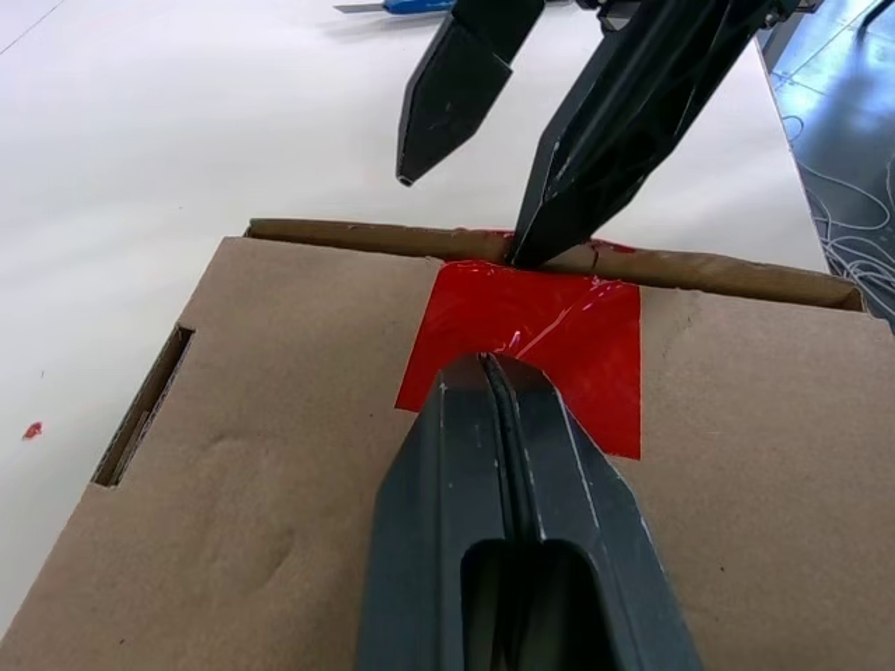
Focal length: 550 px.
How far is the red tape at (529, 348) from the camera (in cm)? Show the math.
Real size ~ 4.3 cm
Edges: (421, 325), (640, 373)
Size in pixels = sqrt((640 - 421)**2 + (373 - 325)**2) = 224 px
Distance = focal length * real size / size in pixels = 550 * 4.3 / 224 = 10.6 cm
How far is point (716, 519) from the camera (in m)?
0.088
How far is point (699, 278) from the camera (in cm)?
12.2
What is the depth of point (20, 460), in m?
0.172
